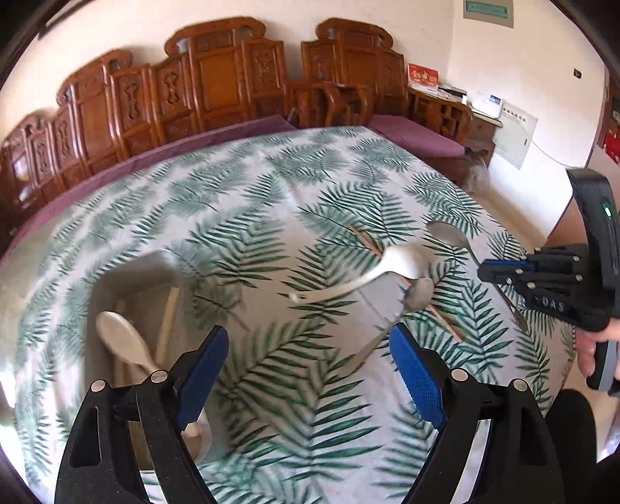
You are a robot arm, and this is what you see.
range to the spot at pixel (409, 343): 100 millimeters
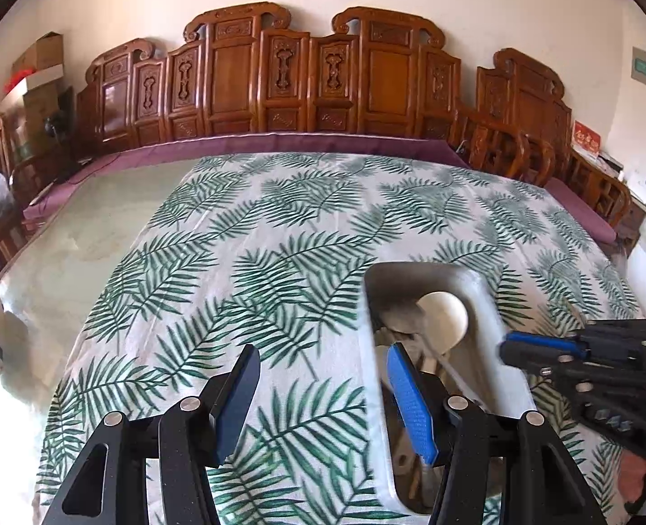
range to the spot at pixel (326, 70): 1008 millimeters
